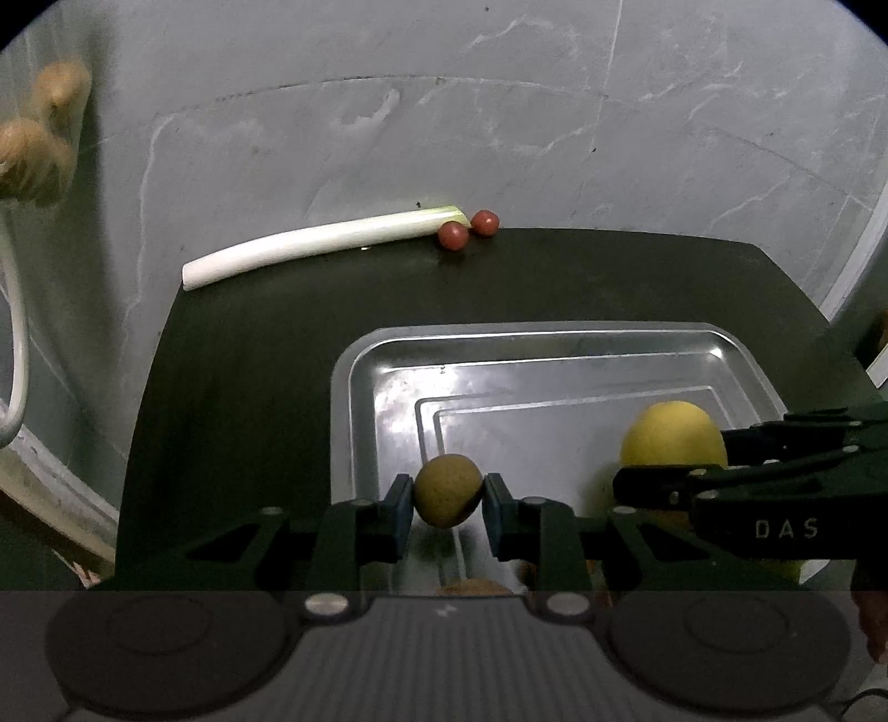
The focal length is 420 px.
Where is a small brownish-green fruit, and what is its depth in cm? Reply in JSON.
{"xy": [448, 489], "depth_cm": 14.8}
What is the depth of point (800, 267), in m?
0.523
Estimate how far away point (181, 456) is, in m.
0.193
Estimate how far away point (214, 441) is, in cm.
20.2
